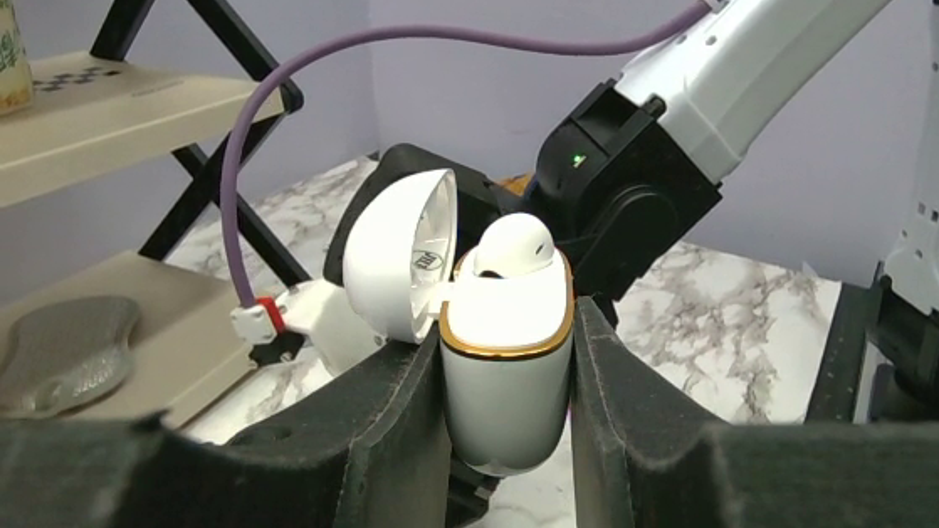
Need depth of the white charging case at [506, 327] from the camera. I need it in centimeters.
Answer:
approximately 10.5cm
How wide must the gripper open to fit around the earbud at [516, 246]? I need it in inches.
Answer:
approximately 0.6in
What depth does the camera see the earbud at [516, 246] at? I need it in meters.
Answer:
approximately 0.128m
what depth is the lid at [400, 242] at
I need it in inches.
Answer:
approximately 4.0in
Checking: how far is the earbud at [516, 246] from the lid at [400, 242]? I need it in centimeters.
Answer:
approximately 3.1cm
